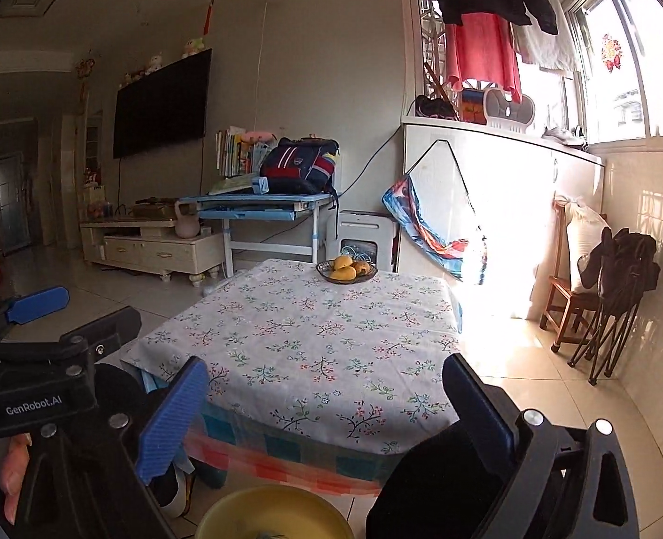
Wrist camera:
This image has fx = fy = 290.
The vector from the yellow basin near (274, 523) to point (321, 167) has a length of 1.3 meters.
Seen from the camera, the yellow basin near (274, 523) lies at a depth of 0.3 meters.
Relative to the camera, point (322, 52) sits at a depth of 1.4 meters.
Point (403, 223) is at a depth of 1.3 meters.
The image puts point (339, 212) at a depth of 1.5 meters.
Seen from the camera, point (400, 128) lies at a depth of 1.4 meters.
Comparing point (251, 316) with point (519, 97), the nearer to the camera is point (251, 316).
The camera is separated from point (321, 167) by 1.3 meters.
